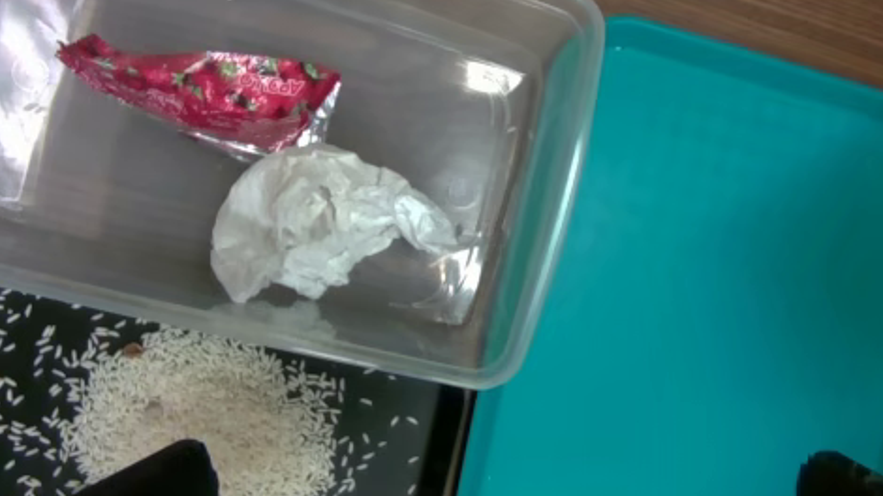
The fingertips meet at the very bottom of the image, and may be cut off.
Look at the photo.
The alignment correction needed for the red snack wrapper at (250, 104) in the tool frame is 5.5in to the left and 0.1in up.
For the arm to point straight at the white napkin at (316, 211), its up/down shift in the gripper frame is 1.9in down.
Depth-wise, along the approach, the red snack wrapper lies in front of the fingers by 10.2in.
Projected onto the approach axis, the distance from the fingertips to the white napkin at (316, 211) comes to 9.1in.
